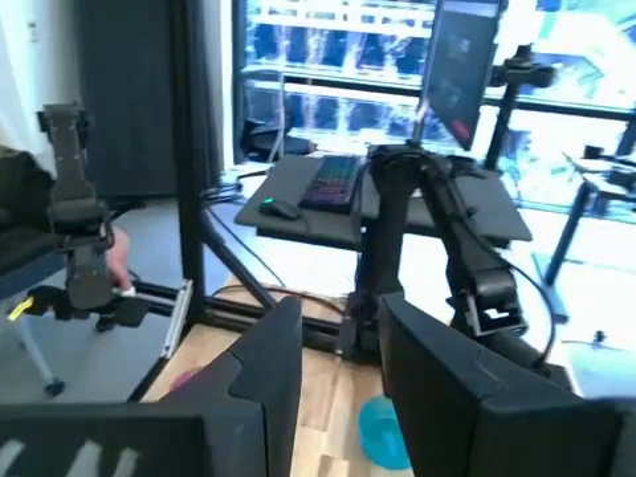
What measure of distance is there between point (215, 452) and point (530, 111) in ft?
13.952

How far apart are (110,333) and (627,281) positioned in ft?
11.045

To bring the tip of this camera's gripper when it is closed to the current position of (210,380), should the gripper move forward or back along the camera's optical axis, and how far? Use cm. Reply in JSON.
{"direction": "back", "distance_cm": 4.7}

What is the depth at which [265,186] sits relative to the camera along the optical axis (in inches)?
56.40

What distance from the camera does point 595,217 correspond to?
4.080m

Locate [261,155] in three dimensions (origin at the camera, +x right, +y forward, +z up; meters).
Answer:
(-0.511, 3.841, 0.743)

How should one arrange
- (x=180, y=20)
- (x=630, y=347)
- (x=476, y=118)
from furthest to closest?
(x=630, y=347)
(x=476, y=118)
(x=180, y=20)

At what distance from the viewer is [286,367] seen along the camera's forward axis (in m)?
0.074

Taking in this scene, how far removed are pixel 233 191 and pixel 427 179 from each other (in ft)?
10.239

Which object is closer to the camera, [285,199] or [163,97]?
[285,199]

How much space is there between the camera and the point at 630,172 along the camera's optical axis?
2321 mm

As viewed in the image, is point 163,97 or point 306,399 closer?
point 306,399

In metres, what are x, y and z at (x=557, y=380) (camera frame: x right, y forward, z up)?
(0.462, 0.841, -0.276)

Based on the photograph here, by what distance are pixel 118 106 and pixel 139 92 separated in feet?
0.649

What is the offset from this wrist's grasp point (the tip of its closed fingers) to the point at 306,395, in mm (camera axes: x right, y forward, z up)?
(-28, 664, -265)

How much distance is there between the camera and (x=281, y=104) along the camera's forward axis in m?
3.741

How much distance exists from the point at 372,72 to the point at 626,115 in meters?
2.134

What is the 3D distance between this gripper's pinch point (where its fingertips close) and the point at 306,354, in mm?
787

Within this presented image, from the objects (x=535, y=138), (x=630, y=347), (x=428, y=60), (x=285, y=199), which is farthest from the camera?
(x=535, y=138)

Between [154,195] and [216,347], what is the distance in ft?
9.502

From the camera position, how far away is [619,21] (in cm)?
320.3

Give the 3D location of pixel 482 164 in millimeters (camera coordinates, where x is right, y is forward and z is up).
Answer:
(605, 1599, 271)

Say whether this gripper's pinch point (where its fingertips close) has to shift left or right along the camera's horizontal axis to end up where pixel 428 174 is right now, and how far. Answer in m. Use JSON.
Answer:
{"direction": "right", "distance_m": 0.156}

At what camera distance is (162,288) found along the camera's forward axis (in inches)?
38.24

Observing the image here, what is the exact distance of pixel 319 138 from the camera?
153.07 inches

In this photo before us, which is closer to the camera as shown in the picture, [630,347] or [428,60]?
[428,60]

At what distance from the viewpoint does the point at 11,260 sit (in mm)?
1505
